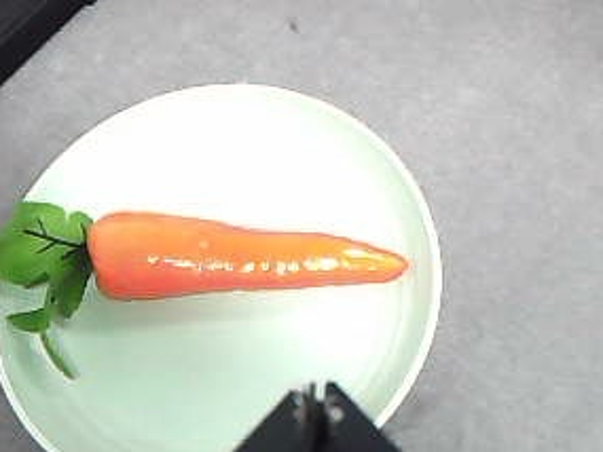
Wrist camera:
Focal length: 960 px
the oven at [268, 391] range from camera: can't see any oven
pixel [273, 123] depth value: 18.3 inches
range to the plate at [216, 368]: 17.0 inches
